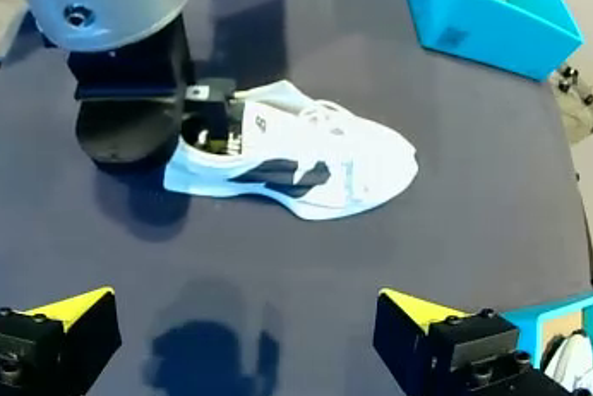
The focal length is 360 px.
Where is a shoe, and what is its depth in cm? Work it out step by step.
Location: (311, 155)
Opposite edges: (284, 204), (306, 96)
Size in pixels = √((306 − 284)² + (204 − 96)²) = 110 px
Actual size ≈ 11.3 cm
Distance from the camera = focal length × actual size ÷ size in pixels = 360 × 11.3 ÷ 110 = 37.0 cm
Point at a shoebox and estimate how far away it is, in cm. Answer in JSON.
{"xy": [485, 4], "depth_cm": 39.4}
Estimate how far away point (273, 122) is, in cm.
33.3
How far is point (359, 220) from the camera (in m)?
0.399
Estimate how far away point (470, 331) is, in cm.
7.2
